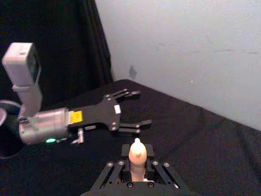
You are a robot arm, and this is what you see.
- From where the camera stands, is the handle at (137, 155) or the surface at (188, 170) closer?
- The handle at (137, 155)
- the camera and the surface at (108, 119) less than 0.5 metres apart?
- Yep
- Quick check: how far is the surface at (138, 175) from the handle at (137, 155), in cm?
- ~2.6 centimetres
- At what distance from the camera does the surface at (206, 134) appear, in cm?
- ~38.4 centimetres
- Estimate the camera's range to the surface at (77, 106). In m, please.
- ~0.645 metres
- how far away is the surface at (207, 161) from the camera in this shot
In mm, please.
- ~319 millimetres
